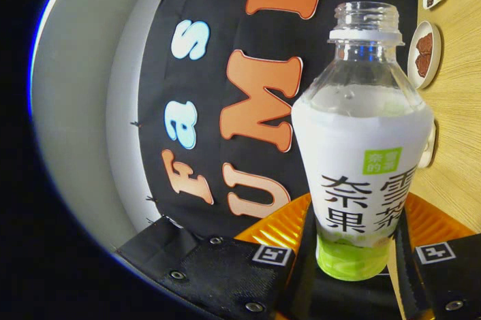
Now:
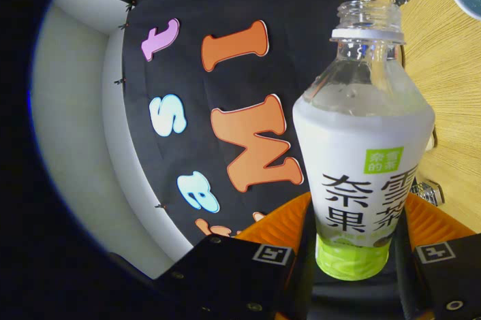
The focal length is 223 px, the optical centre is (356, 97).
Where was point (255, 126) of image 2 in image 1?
[268, 81]
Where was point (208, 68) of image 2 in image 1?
[248, 11]
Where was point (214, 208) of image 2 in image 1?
[189, 144]
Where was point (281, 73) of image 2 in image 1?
[315, 42]
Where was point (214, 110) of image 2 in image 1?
[237, 51]
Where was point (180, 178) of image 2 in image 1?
[171, 103]
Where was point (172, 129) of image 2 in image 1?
[188, 54]
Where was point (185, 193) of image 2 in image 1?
[168, 119]
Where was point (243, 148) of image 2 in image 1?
[246, 97]
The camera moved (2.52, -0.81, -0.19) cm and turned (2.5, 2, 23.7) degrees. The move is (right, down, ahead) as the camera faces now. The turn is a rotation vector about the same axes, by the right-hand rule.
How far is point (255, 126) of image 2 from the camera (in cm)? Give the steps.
In image 1: (268, 81)
Lens distortion: too large to triangulate
Depth ≈ 65.2 cm
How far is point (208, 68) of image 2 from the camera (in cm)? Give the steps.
In image 1: (248, 11)
Lens distortion: too large to triangulate
Depth ≈ 66.4 cm
